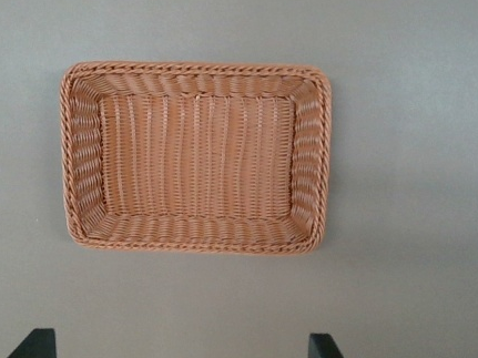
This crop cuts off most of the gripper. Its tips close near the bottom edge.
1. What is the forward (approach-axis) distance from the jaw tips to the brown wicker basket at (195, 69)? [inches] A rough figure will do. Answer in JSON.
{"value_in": 16}
